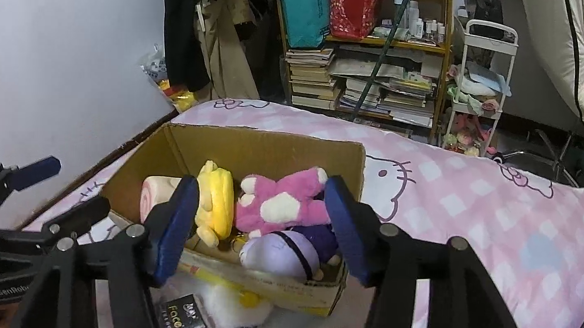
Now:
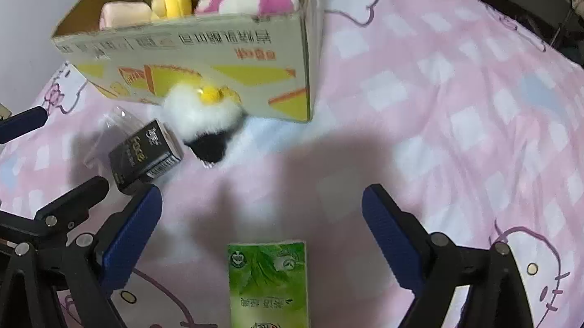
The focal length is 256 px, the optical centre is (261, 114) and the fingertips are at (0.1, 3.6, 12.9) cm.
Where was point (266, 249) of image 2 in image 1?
out of view
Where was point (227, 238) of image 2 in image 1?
out of view
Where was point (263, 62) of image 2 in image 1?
[302, 296]
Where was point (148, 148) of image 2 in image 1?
[185, 319]
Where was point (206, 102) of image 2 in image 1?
[246, 304]
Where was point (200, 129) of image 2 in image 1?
[238, 325]
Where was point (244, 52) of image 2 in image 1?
[289, 291]
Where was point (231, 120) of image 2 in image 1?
[265, 318]
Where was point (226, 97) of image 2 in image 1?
[263, 299]
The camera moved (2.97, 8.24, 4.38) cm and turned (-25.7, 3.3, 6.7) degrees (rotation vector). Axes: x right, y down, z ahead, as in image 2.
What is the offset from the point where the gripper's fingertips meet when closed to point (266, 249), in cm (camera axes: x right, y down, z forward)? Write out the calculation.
In image 1: out of view, so can't triangulate
Depth by eye ≈ 14.8 cm
Right of the camera ≈ 0.3 cm
Down from the camera ≈ 8.6 cm
From the fingertips = (right, down, depth) - fingertips = (0.3, 8.6, 14.8) - (0.1, 3.6, 12.9) = (0.2, 5.0, 1.9) cm
Between the fingers? no
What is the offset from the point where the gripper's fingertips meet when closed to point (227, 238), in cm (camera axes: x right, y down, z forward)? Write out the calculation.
In image 1: out of view, so can't triangulate
Depth by eye ≈ 17.6 cm
Right of the camera ≈ -2.6 cm
Down from the camera ≈ 9.3 cm
From the fingertips = (right, down, depth) - fingertips = (-2.6, 9.3, 17.6) - (0.1, 3.6, 12.9) = (-2.7, 5.7, 4.7) cm
Between the fingers? no
